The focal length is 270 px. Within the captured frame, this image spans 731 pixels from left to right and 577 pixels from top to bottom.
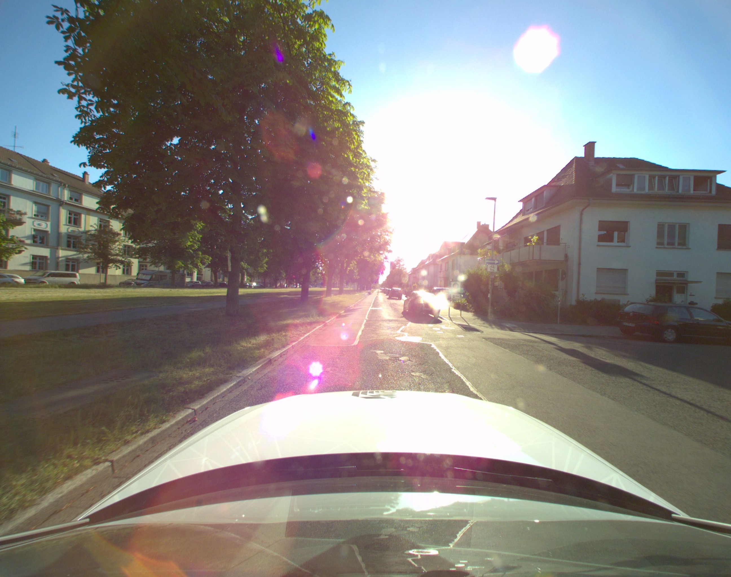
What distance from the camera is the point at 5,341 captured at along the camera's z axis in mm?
5114

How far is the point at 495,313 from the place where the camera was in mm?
16913

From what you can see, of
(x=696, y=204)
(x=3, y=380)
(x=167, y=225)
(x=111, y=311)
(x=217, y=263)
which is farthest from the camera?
(x=217, y=263)

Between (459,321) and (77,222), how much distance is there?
53918 millimetres

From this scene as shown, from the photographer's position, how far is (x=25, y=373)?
389 centimetres

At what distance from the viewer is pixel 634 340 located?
33.6 ft

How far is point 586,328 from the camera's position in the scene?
12.7 meters

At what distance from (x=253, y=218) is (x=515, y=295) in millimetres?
16082

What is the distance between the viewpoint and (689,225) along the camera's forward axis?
51.7ft

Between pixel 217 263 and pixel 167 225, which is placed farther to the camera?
pixel 217 263

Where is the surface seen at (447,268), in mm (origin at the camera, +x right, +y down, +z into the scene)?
(13351, -3136, 47575)

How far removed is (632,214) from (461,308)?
11849 millimetres

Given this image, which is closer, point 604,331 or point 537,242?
point 604,331

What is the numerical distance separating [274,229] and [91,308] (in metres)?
7.54

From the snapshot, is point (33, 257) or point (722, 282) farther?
point (33, 257)

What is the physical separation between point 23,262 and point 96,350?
46569 millimetres

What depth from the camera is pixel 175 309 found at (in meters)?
11.3

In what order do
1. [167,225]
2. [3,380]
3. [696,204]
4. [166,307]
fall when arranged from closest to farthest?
[3,380], [167,225], [166,307], [696,204]

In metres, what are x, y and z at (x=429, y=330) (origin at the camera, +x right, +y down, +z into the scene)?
(2.13, 1.56, 9.79)

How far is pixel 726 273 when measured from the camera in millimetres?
15744

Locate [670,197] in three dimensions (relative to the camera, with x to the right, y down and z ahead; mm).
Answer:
(16798, -4928, 15316)

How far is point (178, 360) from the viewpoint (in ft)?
16.8

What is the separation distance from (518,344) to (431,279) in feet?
175
